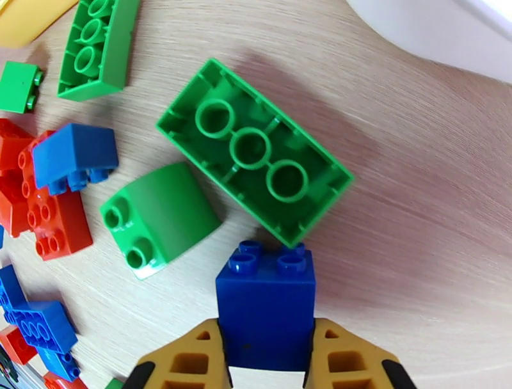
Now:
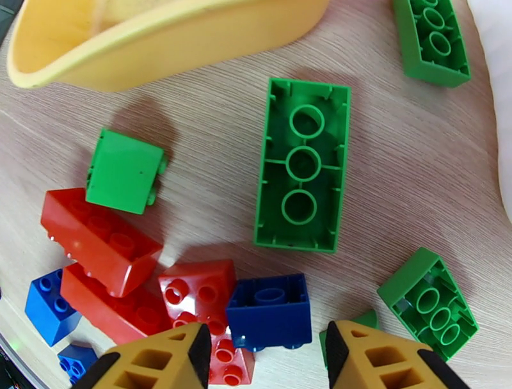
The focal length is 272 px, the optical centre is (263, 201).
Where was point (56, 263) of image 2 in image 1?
out of view
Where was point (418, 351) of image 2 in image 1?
on the gripper
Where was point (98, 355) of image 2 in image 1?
[15, 270]
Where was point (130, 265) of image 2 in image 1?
[2, 139]
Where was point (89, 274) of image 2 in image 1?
out of view
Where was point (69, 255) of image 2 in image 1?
out of view
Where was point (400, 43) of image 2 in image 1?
out of view
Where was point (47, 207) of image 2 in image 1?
out of view
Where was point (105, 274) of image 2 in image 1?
out of view
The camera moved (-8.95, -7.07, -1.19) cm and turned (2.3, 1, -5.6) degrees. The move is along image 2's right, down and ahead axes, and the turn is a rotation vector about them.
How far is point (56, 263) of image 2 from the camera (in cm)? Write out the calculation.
Match in image 1: out of view, so can't triangulate
Depth by eye ~ 13.6 cm
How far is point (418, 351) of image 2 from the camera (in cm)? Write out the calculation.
Match in image 1: it moves with the camera, so can't triangulate
Depth by eye ~ 5.9 cm
